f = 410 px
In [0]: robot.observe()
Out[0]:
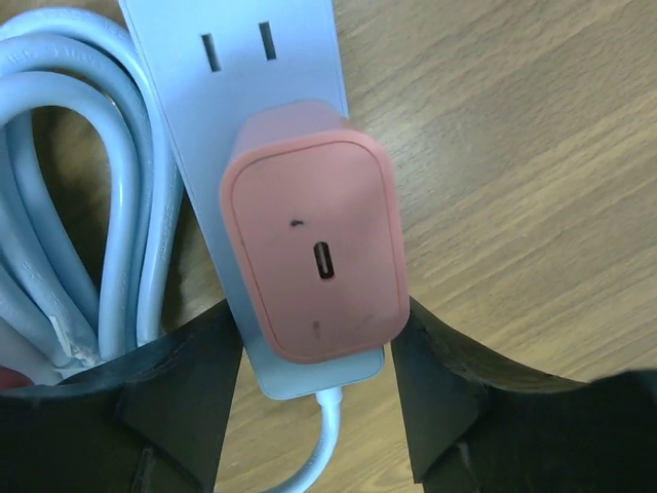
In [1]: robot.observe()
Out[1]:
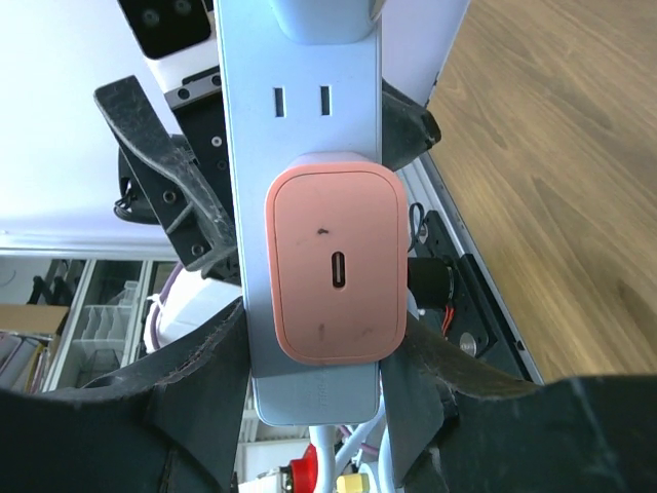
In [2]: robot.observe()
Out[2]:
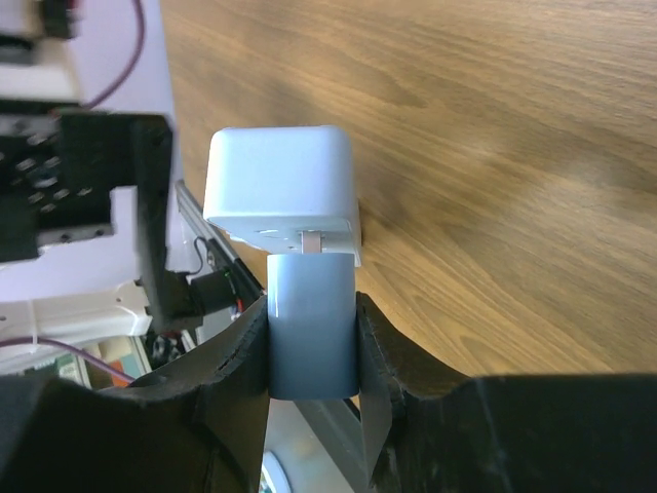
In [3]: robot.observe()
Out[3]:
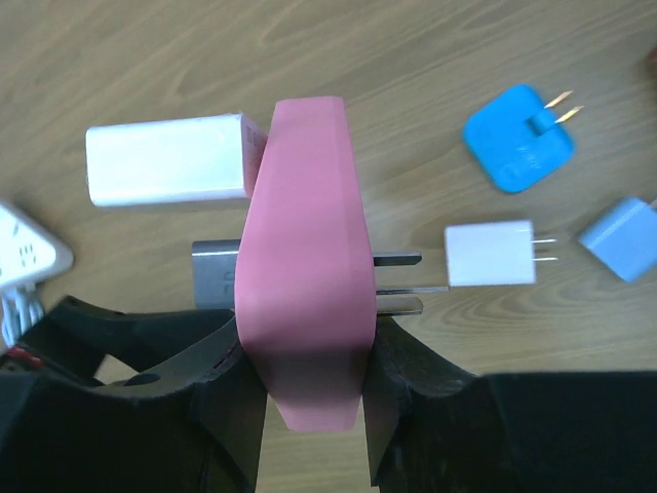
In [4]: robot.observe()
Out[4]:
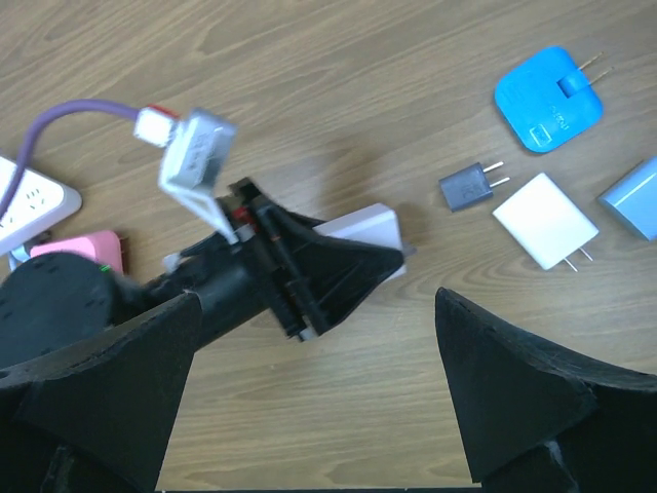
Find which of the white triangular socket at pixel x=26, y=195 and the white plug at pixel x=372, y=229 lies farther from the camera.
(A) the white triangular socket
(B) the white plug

(A) the white triangular socket

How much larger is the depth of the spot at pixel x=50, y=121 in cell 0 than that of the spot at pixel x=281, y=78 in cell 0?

2.3 cm

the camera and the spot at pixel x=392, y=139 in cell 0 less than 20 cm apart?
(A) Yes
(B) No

(A) Yes

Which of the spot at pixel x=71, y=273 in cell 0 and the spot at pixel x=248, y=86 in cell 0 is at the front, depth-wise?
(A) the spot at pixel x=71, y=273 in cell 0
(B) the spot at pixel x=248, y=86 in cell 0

(B) the spot at pixel x=248, y=86 in cell 0

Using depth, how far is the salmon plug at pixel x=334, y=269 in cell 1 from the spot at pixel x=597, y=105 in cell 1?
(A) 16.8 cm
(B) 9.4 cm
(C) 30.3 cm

(C) 30.3 cm

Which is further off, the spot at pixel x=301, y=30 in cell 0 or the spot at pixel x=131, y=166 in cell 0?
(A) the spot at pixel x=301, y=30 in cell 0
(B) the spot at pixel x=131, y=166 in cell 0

(B) the spot at pixel x=131, y=166 in cell 0

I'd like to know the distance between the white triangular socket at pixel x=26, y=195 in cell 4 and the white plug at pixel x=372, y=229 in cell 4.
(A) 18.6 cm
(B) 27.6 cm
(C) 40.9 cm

(C) 40.9 cm

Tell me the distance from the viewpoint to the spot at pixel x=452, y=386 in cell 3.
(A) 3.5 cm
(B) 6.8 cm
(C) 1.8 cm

(B) 6.8 cm

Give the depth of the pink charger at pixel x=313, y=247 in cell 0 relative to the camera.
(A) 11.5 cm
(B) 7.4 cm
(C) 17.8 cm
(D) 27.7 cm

(B) 7.4 cm

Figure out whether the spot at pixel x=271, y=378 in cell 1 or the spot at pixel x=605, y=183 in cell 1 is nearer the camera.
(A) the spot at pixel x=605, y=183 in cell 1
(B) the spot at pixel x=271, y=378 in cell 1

(B) the spot at pixel x=271, y=378 in cell 1

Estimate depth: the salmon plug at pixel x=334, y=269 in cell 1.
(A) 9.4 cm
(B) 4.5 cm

(A) 9.4 cm

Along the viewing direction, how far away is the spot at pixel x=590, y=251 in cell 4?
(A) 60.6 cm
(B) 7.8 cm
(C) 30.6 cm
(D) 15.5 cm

(C) 30.6 cm

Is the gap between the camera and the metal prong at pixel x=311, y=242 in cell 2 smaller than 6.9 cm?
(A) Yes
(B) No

(B) No

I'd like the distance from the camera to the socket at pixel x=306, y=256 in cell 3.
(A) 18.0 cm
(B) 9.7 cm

(B) 9.7 cm

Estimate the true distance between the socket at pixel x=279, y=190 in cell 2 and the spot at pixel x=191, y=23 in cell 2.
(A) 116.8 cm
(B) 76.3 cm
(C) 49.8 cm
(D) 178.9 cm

(C) 49.8 cm

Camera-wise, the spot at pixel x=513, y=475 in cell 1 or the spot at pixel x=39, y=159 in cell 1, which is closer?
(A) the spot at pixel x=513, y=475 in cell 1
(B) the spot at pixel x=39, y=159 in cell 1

(A) the spot at pixel x=513, y=475 in cell 1

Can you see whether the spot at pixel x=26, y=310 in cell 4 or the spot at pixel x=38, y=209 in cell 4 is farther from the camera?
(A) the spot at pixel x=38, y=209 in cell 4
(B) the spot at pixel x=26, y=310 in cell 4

(A) the spot at pixel x=38, y=209 in cell 4

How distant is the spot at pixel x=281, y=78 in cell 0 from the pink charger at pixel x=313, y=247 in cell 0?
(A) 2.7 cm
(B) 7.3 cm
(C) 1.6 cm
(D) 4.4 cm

(D) 4.4 cm

